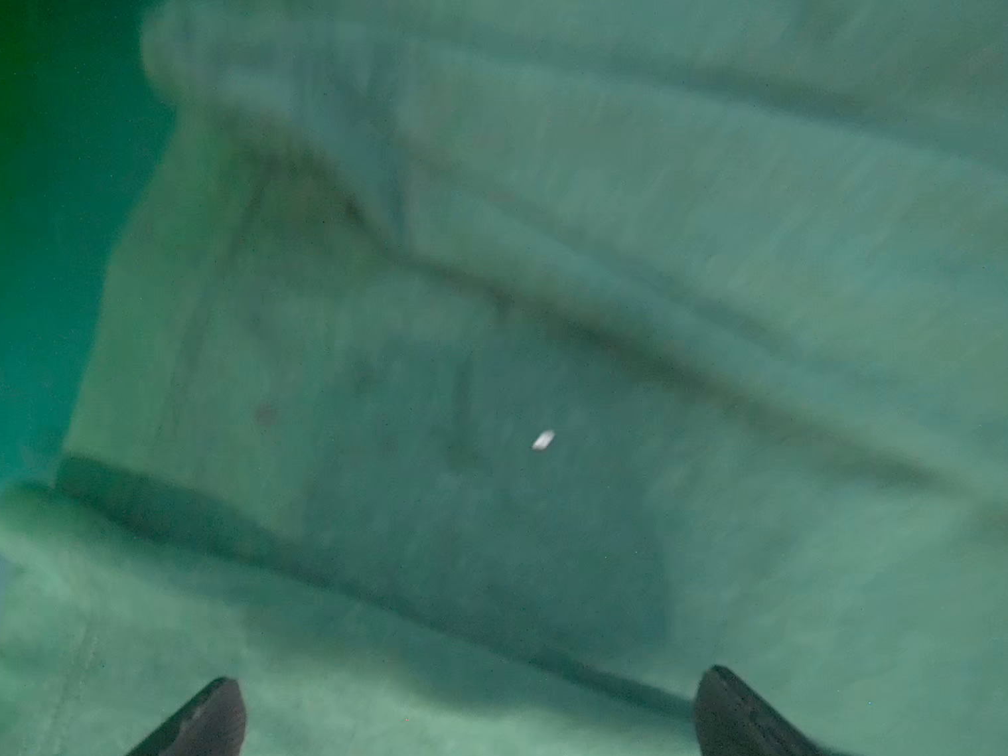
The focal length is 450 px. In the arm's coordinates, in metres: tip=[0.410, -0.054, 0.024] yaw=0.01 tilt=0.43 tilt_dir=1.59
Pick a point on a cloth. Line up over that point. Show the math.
Cloth: pixel (709, 244)
Where the gripper would land: (460, 634)
Offset right in the image ≈ 0.056 m
Offset up in the image ≈ 0.085 m
Image right, in the arm's axes = (cos(yaw), sin(yaw)) = (cos(0.01), sin(0.01)) = (1.000, 0.010)
Image up, in the arm's axes = (-sin(yaw), cos(yaw)) = (-0.010, 1.000)
Move = offset right × image right + offset up × image up = 0.056 × (1.000, 0.010) + 0.085 × (-0.010, 1.000) = (0.055, 0.086) m
New position = tip + move = (0.410, -0.054) + (0.055, 0.086) = (0.465, 0.032) m
Distance to move = √(0.055² + 0.086²) = 0.102 m
Already lined up (within 0.02 m)? 0.102 ≥ 0.02, so no
